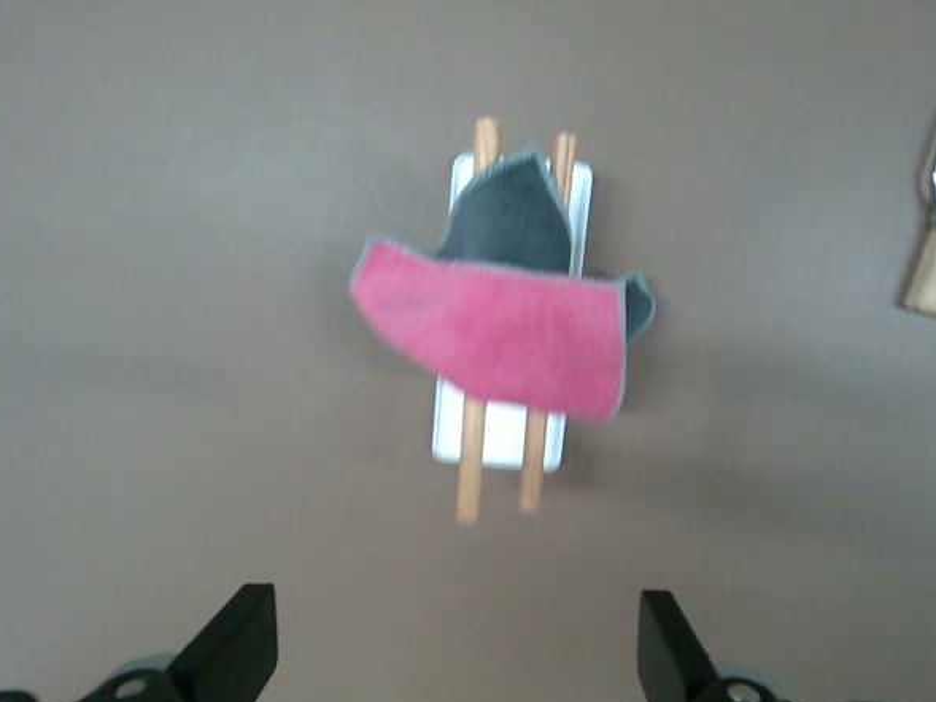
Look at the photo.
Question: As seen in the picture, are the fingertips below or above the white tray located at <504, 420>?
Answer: below

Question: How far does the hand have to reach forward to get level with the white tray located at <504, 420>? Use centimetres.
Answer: 34 cm

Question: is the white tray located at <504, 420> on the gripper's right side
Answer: yep

